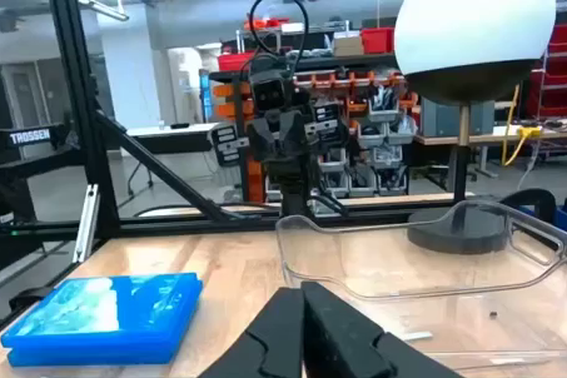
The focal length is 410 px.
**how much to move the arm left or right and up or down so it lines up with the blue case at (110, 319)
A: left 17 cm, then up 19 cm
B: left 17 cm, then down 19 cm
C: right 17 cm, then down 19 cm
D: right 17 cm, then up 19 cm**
B: left 17 cm, then down 19 cm

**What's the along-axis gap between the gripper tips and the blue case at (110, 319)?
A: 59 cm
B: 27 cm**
B: 27 cm

